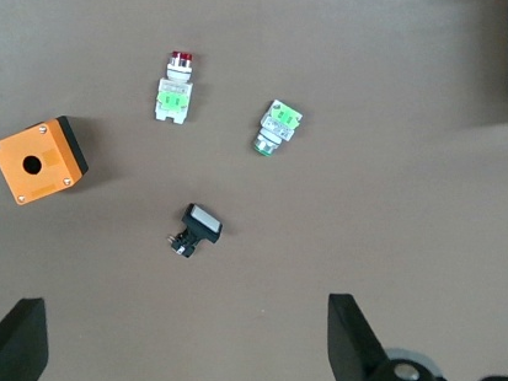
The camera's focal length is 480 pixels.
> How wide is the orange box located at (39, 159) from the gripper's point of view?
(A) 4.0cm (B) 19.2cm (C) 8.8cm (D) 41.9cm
(C) 8.8cm
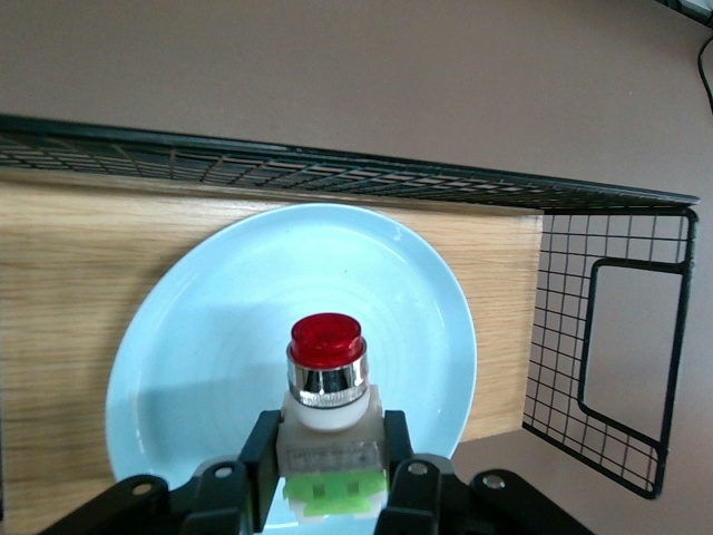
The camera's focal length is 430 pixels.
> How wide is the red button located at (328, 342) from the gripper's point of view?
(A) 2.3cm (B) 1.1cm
(A) 2.3cm
